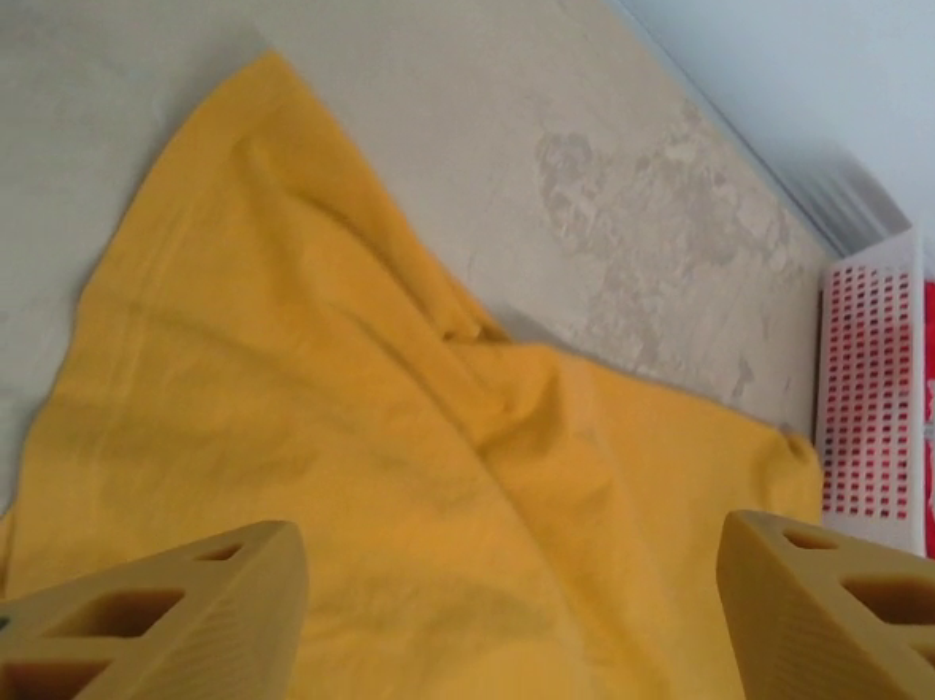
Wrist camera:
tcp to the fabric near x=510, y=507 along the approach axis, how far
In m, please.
About 0.178 meters, forward only.
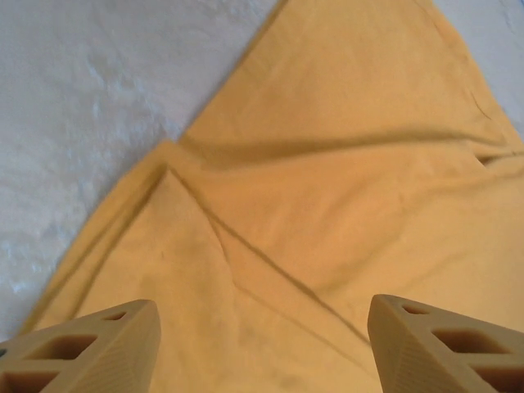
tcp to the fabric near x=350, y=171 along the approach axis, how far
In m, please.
About 0.163 meters, forward only.
